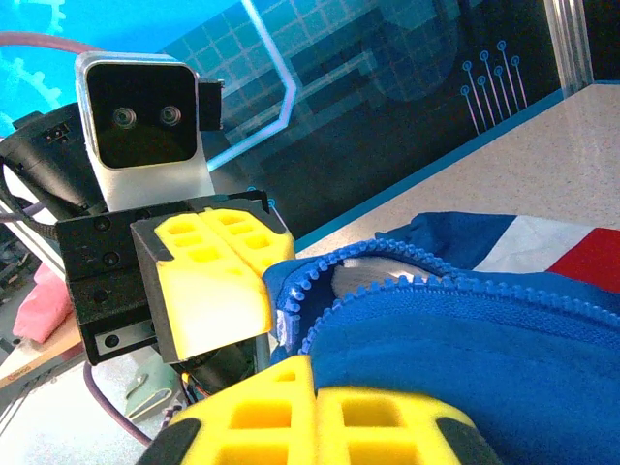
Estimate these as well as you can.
For this image, determine the depth of the point at (48, 131). A rough figure will do. Say it as you would aloud.
twenty-one centimetres
From the camera, how far is the point at (393, 219)? A rough figure will do. Say it as you would aloud.
sixty-four centimetres
which is nearer, the point at (184, 341) or the point at (417, 309)
the point at (417, 309)
